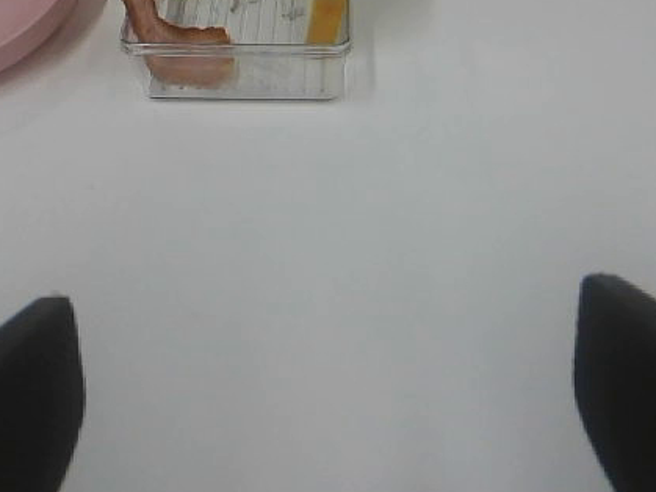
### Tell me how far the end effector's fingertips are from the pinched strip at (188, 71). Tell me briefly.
Roughly 357 millimeters.

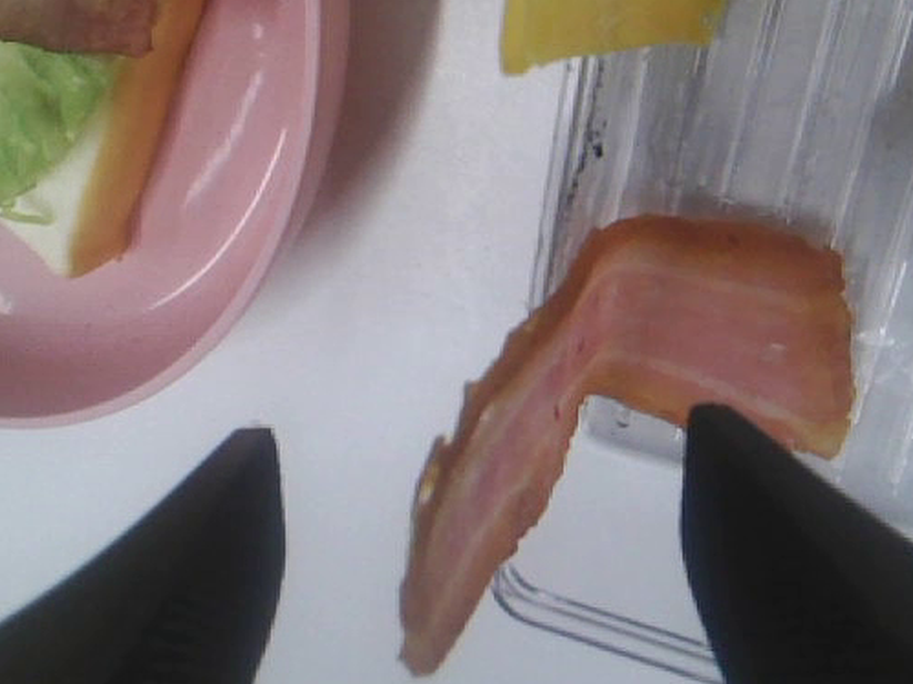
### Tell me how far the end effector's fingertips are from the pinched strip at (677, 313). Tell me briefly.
Roughly 77 millimeters.

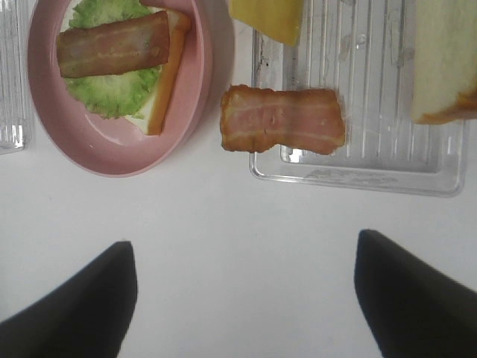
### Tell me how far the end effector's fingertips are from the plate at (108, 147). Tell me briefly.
Roughly 290 millimeters.

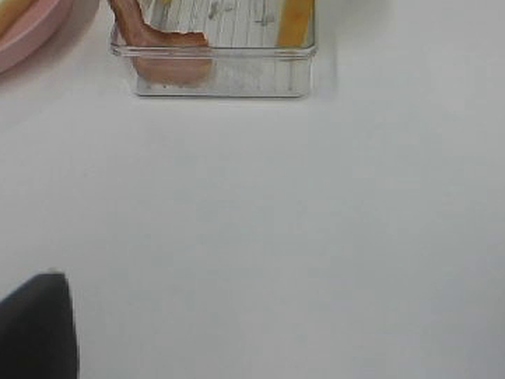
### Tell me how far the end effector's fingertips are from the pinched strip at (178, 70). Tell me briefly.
Roughly 355 millimeters.

